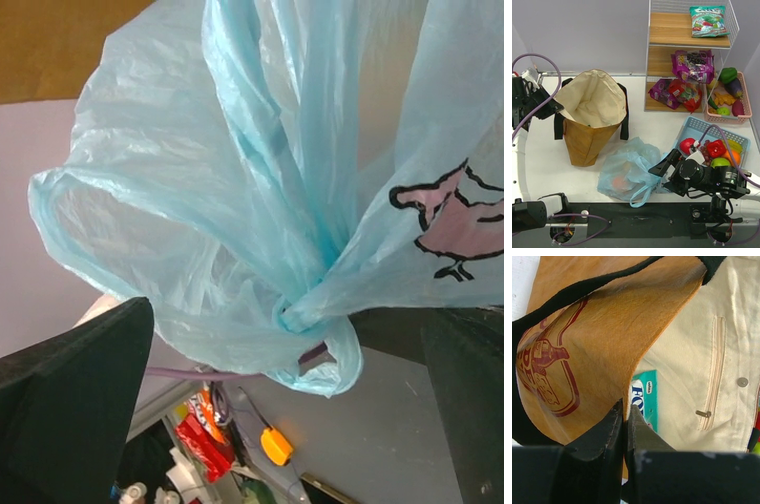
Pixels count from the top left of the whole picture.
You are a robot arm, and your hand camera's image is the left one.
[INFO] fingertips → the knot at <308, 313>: 7 mm
